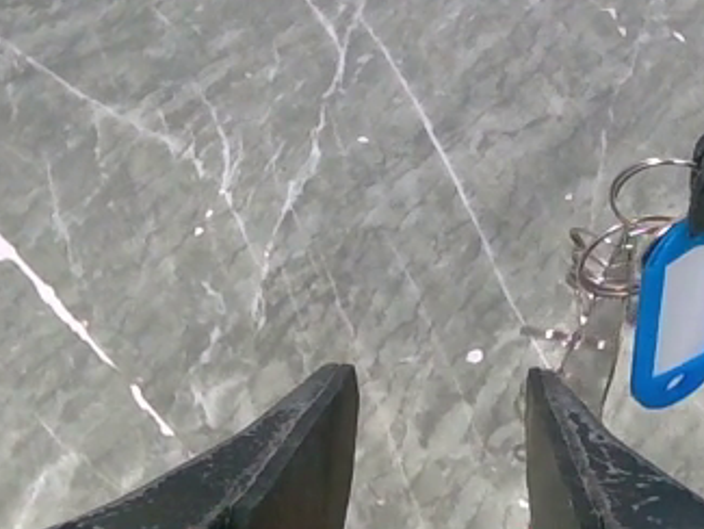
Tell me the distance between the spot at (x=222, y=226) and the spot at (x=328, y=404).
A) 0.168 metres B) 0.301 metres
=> B)
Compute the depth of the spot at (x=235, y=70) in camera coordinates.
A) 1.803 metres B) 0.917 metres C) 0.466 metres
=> C)
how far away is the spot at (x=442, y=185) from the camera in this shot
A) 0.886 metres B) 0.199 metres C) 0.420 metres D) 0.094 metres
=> C)
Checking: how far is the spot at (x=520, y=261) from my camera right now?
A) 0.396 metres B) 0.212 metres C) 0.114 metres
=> A)
